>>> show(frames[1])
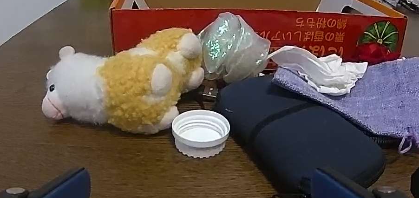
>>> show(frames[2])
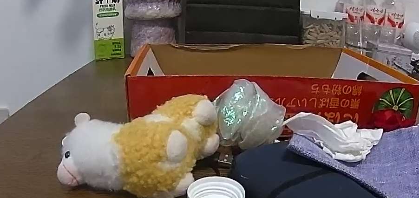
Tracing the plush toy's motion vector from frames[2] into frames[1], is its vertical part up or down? up
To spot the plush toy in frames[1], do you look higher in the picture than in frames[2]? yes
